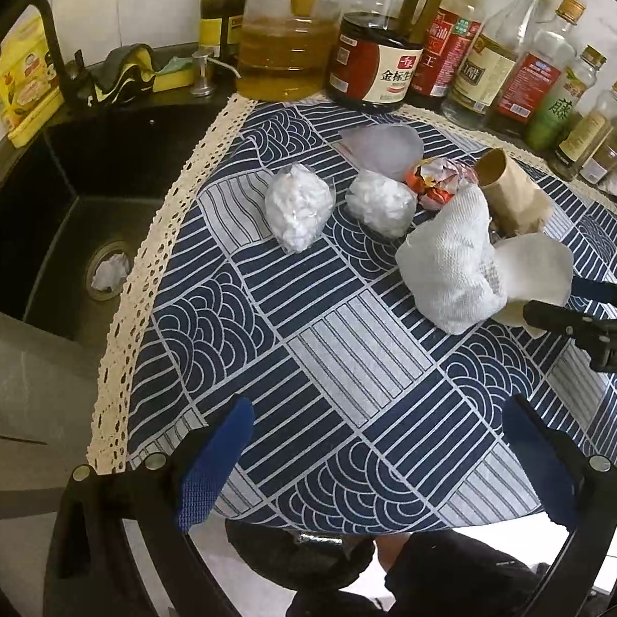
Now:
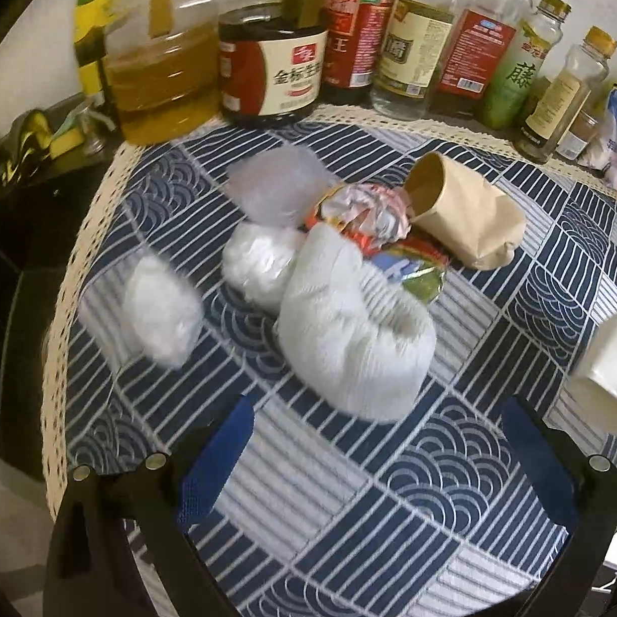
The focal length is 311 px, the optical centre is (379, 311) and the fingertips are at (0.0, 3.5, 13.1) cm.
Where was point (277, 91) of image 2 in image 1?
[381, 85]
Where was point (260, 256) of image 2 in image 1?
[390, 192]
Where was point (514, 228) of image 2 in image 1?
[546, 209]
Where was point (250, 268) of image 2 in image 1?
[381, 198]
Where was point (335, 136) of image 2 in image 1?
[416, 129]
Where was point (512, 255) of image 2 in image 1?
[541, 231]
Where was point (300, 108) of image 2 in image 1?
[392, 103]
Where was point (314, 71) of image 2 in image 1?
[408, 77]
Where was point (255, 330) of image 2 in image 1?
[359, 242]
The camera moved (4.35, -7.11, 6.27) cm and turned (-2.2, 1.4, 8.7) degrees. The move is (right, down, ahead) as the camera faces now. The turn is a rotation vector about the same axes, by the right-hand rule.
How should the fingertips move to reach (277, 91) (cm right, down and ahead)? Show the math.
In image 1: (381, 85)
Lens distortion: too large to triangulate
Estimated depth ~ 20.5 cm
Right of the camera ~ -8.7 cm
Down from the camera ~ -18.8 cm
From the fingertips = (right, down, depth) - fingertips = (-8.7, -18.8, 20.5) - (0.0, 3.5, 13.1) = (-8.7, -22.3, 7.4) cm
Is that point where the fingertips would close? no
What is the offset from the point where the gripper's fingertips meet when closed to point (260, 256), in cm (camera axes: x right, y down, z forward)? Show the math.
In image 1: (390, 192)
Lens distortion: small
With the camera's turn undone = (390, 192) rotated by (2.2, -1.4, -8.7) degrees = (363, 178)
Shift in x = 363 - 260 = 103 px
Pixels from centre = 363 - 379 = -16 px
Depth = (focal length * move right - pixels from centre * move ahead) / shift = (311 * 4.35 - (-16) * 6.27) / 103 = (1352.85 - (-100.32)) / 103 = 1453.17 / 103 = 14.1 cm
Right of the camera ~ -5.8 cm
Down from the camera ~ -2.7 cm
From the fingertips = (right, down, depth) - fingertips = (-5.8, -2.7, 14.1) - (0.0, 3.5, 13.1) = (-5.8, -6.2, 1.0) cm
Is that point where the fingertips would close? no
